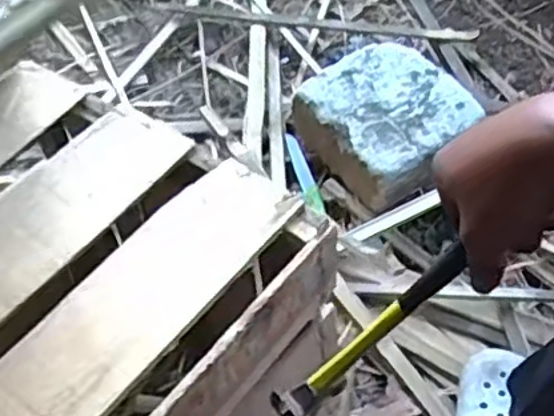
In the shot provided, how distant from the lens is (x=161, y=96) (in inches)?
45.06

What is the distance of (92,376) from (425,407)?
459mm

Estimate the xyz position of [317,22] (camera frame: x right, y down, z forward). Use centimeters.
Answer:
(6.6, -30.1, 123.5)

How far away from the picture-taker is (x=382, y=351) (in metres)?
0.90

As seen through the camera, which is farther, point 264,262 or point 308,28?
point 308,28

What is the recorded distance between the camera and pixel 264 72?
44.49 inches

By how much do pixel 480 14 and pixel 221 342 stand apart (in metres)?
0.93

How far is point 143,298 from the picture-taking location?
571mm

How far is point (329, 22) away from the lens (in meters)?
1.23

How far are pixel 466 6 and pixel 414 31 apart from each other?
0.14m

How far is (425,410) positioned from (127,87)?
635 mm

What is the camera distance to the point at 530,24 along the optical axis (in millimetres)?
1247

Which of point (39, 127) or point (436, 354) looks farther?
point (436, 354)

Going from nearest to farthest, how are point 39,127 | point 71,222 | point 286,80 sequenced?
point 71,222 → point 39,127 → point 286,80

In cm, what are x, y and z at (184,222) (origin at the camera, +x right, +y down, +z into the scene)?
(-7.4, 1.1, 61.3)

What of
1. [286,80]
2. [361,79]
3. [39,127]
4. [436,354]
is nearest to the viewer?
[39,127]

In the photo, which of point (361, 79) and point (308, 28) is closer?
point (361, 79)

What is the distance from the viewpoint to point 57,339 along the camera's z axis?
0.56m

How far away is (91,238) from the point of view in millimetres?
608

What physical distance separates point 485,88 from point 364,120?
28.1 centimetres

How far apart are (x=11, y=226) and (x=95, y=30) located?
663mm

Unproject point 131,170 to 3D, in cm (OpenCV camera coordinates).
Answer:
(-12.2, -3.2, 64.4)

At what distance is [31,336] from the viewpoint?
22.33 inches
